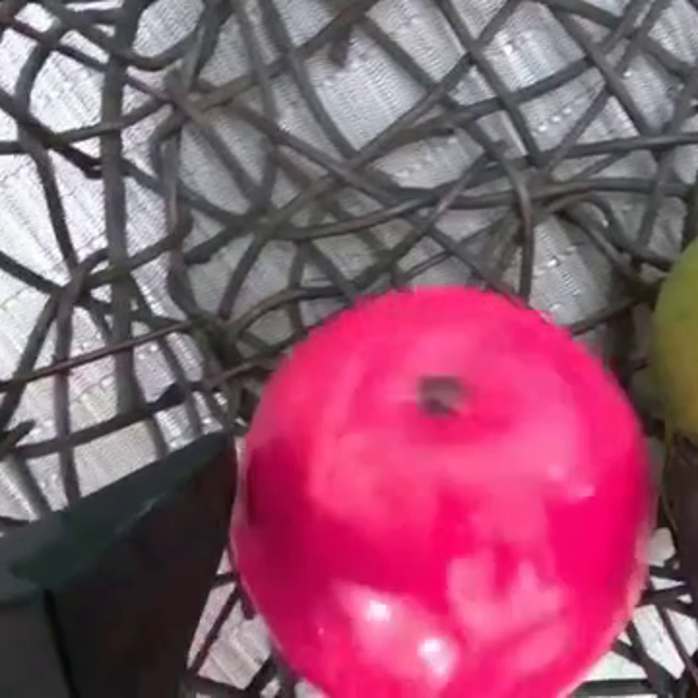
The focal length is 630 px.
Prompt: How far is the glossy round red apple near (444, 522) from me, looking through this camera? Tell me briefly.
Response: Depth: 9.4 centimetres.

